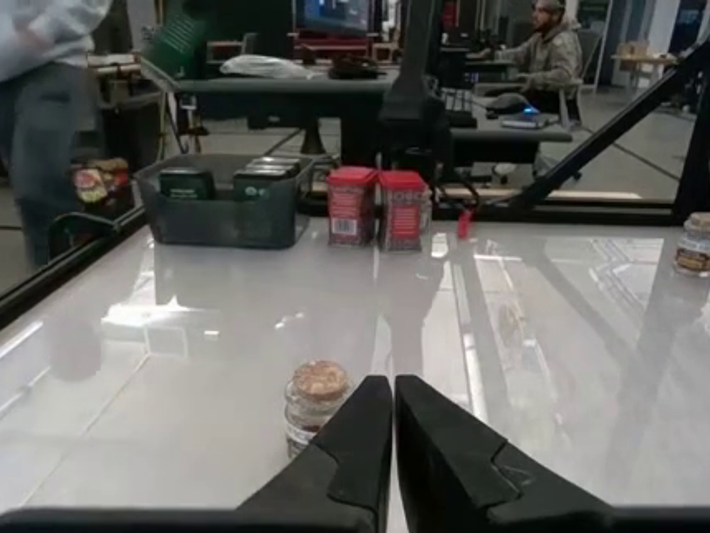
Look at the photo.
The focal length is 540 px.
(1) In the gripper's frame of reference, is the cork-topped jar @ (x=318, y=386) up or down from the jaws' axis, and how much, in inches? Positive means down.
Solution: 3.2
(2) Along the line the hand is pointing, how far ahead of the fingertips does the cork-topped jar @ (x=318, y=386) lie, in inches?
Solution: 6.0
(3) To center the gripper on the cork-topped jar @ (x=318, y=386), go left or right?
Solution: left
